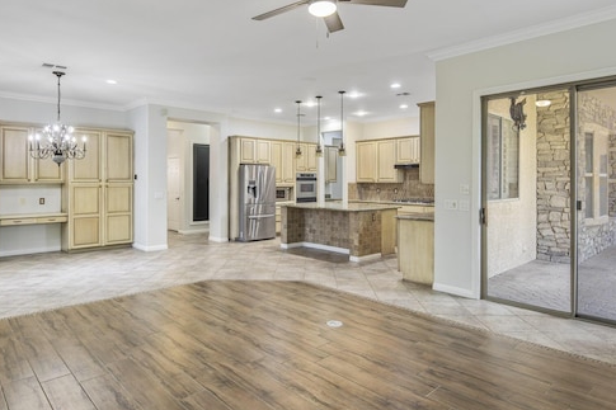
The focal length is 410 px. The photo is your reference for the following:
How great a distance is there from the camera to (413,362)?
118 inches

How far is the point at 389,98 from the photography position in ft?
25.3

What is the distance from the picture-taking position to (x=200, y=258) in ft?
23.4

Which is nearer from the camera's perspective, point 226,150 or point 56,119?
point 56,119

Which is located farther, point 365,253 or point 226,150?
point 226,150

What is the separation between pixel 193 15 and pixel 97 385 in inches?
127

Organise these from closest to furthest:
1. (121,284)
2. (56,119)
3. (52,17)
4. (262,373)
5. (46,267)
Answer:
(262,373)
(52,17)
(121,284)
(46,267)
(56,119)

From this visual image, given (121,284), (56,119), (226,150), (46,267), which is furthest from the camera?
(226,150)

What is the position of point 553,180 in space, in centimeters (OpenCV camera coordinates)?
(358, -34, 620)

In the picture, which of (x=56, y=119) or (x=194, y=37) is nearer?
(x=194, y=37)

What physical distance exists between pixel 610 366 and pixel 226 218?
734 centimetres

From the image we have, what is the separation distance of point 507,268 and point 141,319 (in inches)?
187

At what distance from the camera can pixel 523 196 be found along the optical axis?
6107 mm

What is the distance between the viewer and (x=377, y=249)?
7.19m

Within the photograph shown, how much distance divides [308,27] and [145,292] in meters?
3.49

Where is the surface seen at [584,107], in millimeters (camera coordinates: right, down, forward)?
(2787, -977, 4317)

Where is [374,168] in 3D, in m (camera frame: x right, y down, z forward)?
(1.56, -0.86, 9.98)

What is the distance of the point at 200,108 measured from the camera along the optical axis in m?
8.41

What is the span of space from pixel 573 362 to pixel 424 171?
9.61 feet

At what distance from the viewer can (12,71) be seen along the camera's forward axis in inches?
223

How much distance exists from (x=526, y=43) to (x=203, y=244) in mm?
6728

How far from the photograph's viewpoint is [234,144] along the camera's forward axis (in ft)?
29.6

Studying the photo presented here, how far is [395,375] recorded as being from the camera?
2.79m
